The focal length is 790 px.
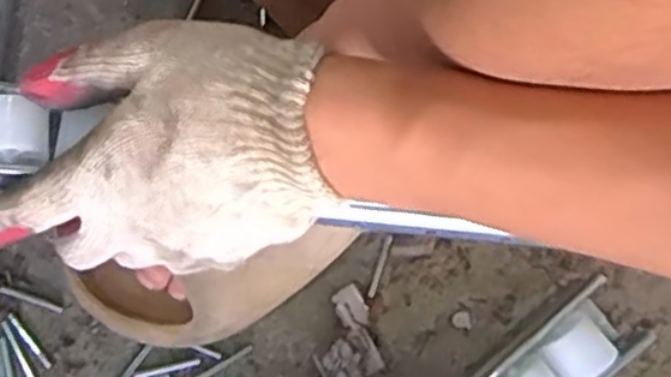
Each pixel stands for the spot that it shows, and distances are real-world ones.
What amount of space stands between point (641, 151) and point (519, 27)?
0.063 metres

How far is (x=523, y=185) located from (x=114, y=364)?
27.3 centimetres

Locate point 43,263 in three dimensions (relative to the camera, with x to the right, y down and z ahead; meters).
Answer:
(-0.169, 0.044, 0.444)

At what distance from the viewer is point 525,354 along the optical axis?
452 millimetres

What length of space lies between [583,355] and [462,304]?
69 millimetres

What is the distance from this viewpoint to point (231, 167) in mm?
302

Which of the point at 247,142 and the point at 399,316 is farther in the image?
the point at 399,316

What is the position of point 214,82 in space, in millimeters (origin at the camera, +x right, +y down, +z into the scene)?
(-47, -41, 297)

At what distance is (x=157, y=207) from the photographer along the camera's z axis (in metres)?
0.310

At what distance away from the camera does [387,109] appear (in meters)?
0.279

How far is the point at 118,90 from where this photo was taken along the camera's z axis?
0.316 m

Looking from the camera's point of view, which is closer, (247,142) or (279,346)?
(247,142)

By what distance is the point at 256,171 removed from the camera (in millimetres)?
305

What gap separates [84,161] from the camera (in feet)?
1.003

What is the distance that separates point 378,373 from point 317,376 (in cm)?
3.5

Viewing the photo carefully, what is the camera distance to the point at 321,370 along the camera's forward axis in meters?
0.457

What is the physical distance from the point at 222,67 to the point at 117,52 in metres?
0.047

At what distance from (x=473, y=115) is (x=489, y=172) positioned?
19mm

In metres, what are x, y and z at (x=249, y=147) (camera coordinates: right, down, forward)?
(-0.033, -0.016, 0.300)

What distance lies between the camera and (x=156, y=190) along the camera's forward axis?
30.7 cm
